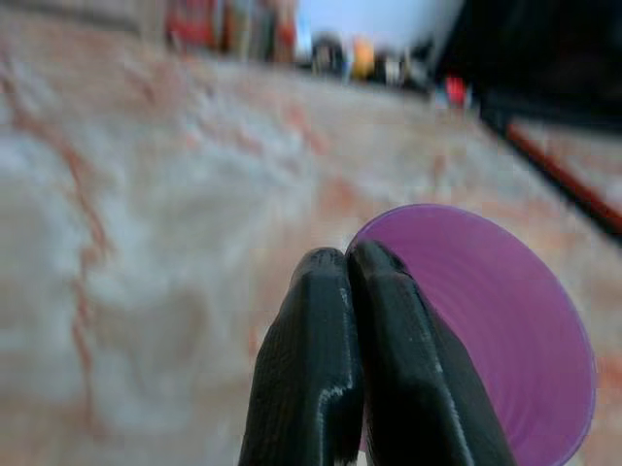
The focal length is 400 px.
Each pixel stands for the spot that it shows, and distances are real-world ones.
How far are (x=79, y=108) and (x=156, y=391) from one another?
36.7 centimetres

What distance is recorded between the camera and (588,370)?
107 millimetres

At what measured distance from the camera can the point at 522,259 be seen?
13.1 cm

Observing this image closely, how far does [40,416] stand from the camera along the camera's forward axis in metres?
0.192

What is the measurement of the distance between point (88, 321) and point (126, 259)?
5.7cm

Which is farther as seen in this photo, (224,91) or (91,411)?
(224,91)

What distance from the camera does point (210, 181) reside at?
38.7 cm

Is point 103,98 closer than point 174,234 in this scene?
No

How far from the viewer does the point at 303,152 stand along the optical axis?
48.2 centimetres

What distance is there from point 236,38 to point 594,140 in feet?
2.930

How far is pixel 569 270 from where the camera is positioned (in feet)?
1.359

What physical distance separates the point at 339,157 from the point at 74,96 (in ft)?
1.064

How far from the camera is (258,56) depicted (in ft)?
3.458

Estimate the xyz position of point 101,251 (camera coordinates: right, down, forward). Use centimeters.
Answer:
(-15.6, 1.5, 28.3)

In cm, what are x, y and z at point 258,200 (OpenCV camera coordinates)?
(-5.6, -3.0, 37.9)

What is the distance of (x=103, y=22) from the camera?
783 mm

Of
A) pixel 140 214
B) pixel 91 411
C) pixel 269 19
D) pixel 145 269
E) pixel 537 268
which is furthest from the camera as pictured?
pixel 269 19

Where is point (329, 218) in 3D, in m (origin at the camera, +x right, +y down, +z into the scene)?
(0.014, -0.012, 0.384)

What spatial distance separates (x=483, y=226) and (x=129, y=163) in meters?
0.346

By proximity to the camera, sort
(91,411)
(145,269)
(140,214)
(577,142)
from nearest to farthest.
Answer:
(91,411)
(145,269)
(140,214)
(577,142)

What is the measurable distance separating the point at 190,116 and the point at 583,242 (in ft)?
1.671

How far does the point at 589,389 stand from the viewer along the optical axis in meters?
0.104

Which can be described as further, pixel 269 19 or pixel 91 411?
pixel 269 19
